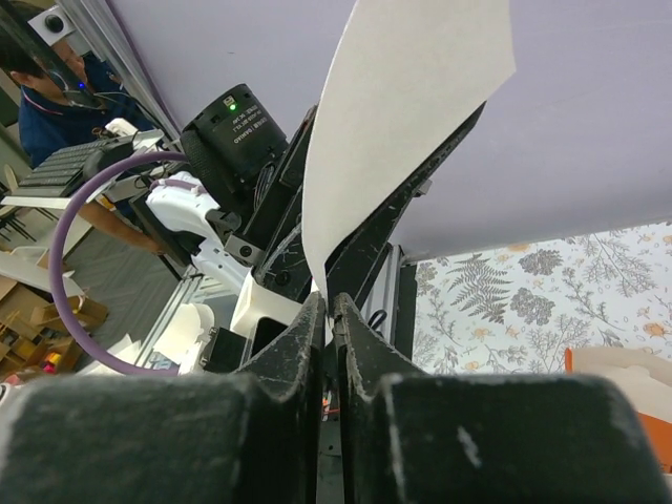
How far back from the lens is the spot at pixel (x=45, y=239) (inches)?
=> Estimated at 152.0in.
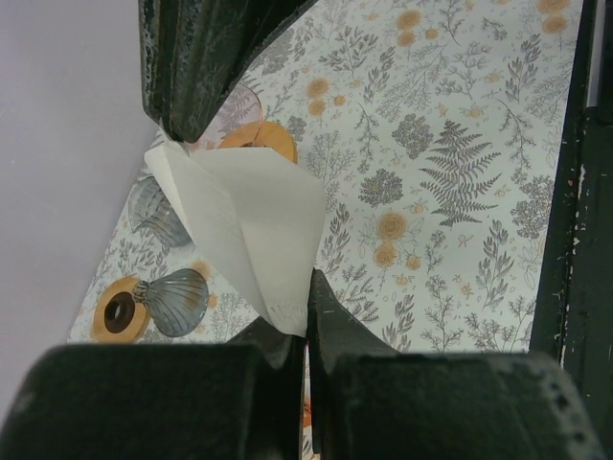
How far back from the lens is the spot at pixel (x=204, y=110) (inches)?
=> Estimated at 3.7in.
